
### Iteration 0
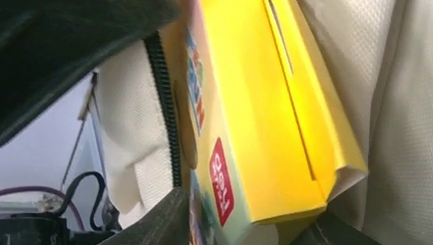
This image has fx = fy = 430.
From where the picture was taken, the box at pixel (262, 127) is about 102 millimeters away.
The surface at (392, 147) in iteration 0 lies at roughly 124 millimeters from the camera.

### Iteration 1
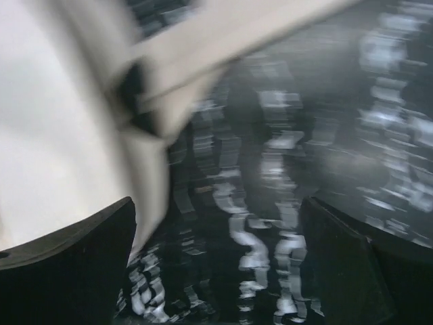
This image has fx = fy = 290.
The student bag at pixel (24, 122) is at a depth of 237 millimeters.
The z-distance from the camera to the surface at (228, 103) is 266 millimeters.
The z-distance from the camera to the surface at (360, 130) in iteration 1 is 244 millimeters.
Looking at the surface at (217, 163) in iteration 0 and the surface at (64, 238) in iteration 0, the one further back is the surface at (64, 238) in iteration 0.
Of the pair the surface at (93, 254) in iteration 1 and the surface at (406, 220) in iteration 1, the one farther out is the surface at (406, 220) in iteration 1.
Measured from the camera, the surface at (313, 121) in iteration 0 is 96 millimeters away.
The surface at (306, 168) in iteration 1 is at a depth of 264 millimeters.
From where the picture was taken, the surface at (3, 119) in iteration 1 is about 243 millimeters away.
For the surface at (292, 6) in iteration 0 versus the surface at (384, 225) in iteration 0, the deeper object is the surface at (384, 225) in iteration 0.
